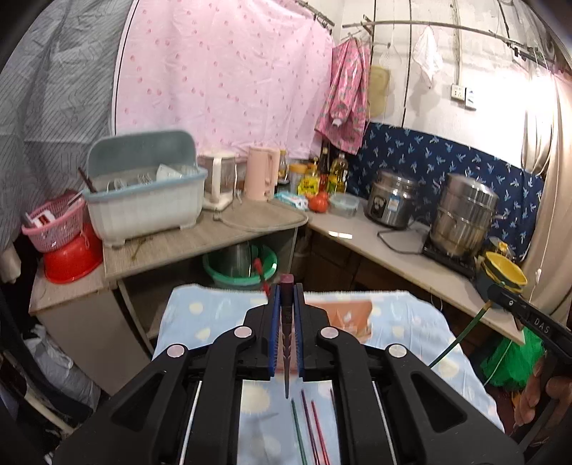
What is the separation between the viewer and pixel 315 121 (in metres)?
1.24

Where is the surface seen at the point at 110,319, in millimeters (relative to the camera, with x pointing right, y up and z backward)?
(-565, -278, -494)

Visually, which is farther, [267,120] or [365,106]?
[365,106]

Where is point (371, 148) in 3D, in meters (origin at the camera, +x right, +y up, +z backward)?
(0.536, 0.526, -1.241)

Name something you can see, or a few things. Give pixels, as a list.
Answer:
- dark maroon chopstick (287, 343)

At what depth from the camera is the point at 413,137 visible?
3.347 ft

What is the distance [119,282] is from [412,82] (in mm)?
1750

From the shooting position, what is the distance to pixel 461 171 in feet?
2.84

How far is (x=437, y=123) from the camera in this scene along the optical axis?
970 mm

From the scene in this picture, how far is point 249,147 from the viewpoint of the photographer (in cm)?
102.7

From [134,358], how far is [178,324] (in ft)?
1.63

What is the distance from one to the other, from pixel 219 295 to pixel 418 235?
991mm

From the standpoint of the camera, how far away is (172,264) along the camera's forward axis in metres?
0.98

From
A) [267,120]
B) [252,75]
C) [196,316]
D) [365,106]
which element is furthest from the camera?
[365,106]

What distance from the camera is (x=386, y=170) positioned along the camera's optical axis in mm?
1009

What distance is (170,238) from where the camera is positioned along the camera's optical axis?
2.050ft

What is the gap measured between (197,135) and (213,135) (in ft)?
0.29

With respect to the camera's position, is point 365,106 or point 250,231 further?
point 365,106
